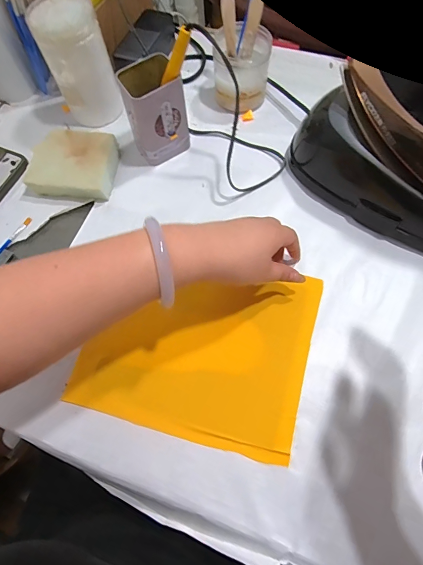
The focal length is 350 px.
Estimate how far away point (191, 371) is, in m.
0.401
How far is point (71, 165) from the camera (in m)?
0.486
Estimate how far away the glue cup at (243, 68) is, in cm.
52.7
